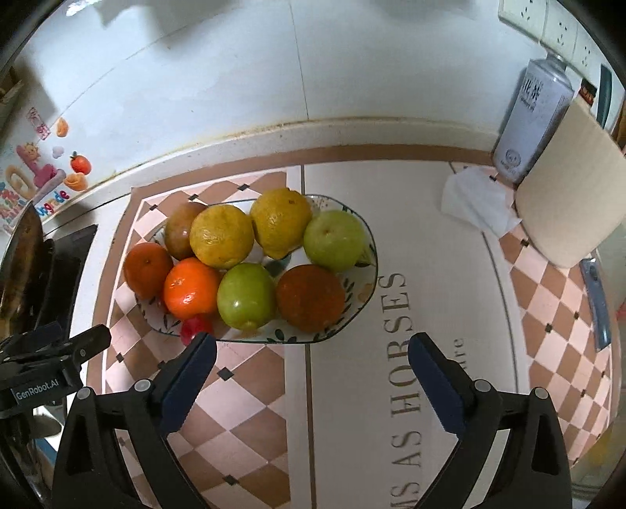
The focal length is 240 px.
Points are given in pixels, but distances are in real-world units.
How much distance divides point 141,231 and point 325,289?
31.5 centimetres

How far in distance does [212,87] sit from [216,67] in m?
0.032

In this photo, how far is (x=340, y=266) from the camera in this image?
0.663ft

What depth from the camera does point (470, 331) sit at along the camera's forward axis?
204 millimetres

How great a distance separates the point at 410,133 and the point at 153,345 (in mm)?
454

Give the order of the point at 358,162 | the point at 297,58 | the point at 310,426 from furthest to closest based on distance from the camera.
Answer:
the point at 358,162
the point at 297,58
the point at 310,426

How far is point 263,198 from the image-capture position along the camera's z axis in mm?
218

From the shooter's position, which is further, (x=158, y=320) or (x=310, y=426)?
(x=158, y=320)

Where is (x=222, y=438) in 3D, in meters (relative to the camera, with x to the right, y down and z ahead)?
(-0.088, 0.172, 0.185)

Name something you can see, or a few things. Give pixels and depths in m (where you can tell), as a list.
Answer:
- crumpled tissue [477, 200]: 0.256 m
- brownish-green fruit [180, 229]: 0.216 m
- white canister [528, 125]
- patterned oval plate [353, 293]: 0.217 m
- beige board [571, 184]

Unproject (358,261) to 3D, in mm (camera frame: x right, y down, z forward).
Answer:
(45, -5, 230)

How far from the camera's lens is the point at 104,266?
0.294 metres

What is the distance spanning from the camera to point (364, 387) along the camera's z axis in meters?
0.197

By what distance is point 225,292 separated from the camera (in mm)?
189

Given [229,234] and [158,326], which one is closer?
[229,234]

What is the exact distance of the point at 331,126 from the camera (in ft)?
0.992

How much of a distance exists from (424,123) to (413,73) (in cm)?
8.5

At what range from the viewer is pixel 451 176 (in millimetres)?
279
